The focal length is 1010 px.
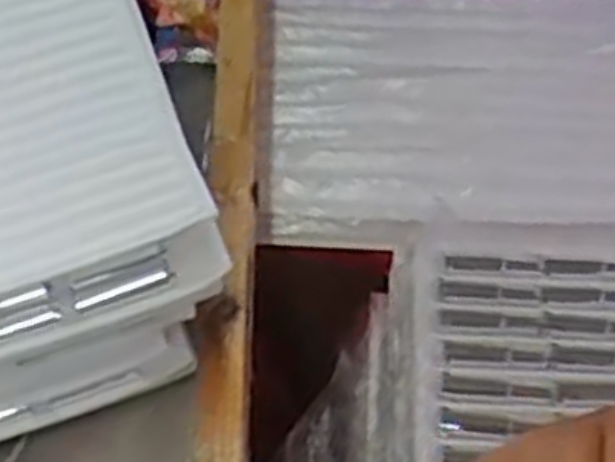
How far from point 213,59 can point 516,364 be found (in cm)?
33.1

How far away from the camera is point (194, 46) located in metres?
0.81

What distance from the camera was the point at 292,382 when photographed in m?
1.12

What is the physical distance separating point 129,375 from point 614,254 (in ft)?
1.33

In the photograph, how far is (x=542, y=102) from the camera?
900 millimetres

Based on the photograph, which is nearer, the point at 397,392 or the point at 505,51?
the point at 397,392

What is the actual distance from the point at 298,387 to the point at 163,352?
525 millimetres

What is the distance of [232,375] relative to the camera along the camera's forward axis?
60.2cm

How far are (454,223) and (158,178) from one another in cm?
33.0

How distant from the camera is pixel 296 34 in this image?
99.9 cm

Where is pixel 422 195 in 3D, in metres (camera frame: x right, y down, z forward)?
(0.096, -0.029, 0.846)

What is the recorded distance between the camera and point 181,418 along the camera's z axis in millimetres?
603

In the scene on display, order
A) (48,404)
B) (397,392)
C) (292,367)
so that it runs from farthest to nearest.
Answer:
(292,367) > (397,392) > (48,404)

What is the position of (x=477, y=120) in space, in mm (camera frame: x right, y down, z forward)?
(152, -98, 901)

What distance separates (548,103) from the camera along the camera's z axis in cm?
89.8

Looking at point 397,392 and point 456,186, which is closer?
point 397,392

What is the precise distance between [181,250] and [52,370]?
0.355ft

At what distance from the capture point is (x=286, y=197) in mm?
856

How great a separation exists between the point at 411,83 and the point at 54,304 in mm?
490

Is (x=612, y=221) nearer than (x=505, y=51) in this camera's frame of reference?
Yes

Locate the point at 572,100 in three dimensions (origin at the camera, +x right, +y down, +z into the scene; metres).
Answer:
(0.237, -0.117, 0.905)

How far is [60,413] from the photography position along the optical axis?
593mm

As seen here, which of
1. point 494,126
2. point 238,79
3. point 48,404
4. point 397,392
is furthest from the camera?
point 494,126
